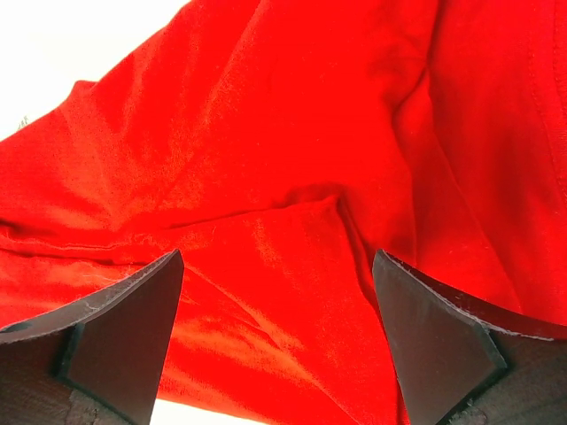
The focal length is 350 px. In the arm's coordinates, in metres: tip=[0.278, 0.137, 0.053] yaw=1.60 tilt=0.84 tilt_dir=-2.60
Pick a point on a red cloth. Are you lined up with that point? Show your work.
Red cloth: pixel (276, 139)
Where the gripper would land, going straight down: (301, 248)
Error right in the image ≈ -0.013 m
Error up in the image ≈ 0.053 m
Image right, in the arm's axes = (cos(yaw), sin(yaw)) = (cos(1.60), sin(1.60)) = (-0.029, 1.000)
Image up, in the arm's axes = (-sin(yaw), cos(yaw)) = (-1.000, -0.029)
Move = error right × image right + error up × image up = -0.013 × (-0.029, 1.000) + 0.053 × (-1.000, -0.029) = (-0.053, -0.015) m
Goal = tip + move = (0.278, 0.137) + (-0.053, -0.015) = (0.225, 0.122) m
Distance to move = √((-0.053)² + (-0.015)²) = 0.055 m
Lined up (within 0.02 m)? 0.055 ≥ 0.02, so no
